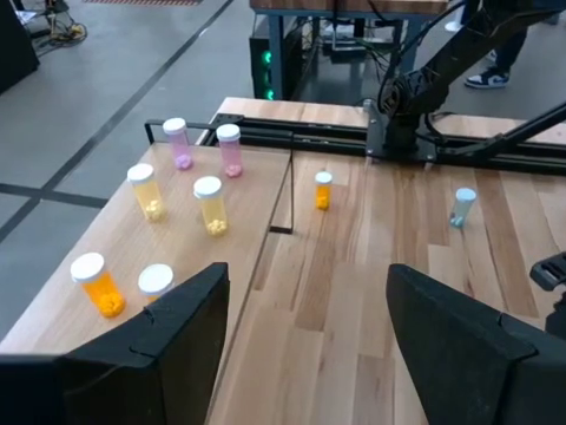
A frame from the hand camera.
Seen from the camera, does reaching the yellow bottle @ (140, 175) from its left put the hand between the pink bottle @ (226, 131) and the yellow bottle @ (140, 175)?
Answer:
no
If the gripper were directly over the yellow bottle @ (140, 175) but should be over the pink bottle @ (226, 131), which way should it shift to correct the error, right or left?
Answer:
right
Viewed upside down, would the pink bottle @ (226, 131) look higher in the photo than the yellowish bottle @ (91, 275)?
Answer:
no
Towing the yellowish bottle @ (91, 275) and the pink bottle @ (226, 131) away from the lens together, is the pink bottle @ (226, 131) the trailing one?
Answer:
no
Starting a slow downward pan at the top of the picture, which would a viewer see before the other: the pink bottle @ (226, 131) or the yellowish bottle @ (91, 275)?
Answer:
the pink bottle
